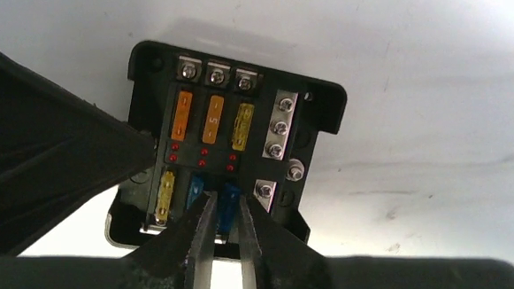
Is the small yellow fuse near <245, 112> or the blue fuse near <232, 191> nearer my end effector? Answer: the blue fuse
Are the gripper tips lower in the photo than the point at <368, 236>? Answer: no
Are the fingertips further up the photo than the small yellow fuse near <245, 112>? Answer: no
